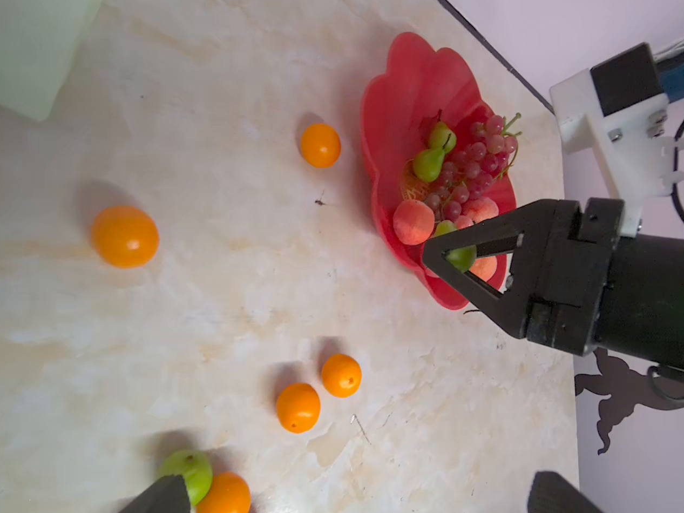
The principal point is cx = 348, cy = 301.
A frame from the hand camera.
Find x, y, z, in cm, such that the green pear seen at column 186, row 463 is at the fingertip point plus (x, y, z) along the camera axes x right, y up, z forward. (-9.7, -4.3, 11.6)
